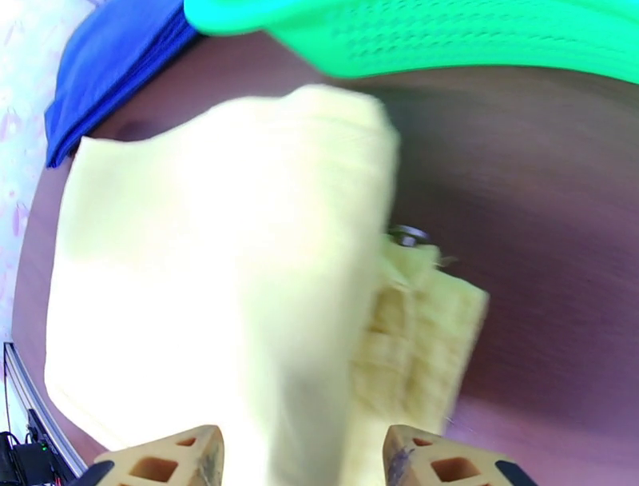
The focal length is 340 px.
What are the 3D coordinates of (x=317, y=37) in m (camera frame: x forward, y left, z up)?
(0.127, -0.002, 0.104)

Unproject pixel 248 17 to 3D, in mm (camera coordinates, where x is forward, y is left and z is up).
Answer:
(96, 24, 91)

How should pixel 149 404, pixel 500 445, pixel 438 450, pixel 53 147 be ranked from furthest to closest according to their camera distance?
1. pixel 53 147
2. pixel 149 404
3. pixel 500 445
4. pixel 438 450

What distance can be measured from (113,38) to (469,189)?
1.284 ft

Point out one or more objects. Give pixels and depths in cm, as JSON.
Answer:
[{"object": "metal button", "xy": [409, 236], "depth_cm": 15.7}]

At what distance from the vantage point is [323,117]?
0.428ft

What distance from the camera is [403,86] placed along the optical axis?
0.17 metres

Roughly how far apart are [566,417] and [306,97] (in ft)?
0.64

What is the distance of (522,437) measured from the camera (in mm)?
118

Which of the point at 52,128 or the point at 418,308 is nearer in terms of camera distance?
the point at 418,308

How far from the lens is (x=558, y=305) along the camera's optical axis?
0.12m

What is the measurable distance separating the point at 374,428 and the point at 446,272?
0.08 metres

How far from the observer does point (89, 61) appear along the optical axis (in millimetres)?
271

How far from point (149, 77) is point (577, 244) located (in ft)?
1.26

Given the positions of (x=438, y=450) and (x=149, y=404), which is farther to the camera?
(x=149, y=404)

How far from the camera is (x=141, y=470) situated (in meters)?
0.06

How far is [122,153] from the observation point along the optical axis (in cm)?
22.7

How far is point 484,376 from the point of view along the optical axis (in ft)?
0.44
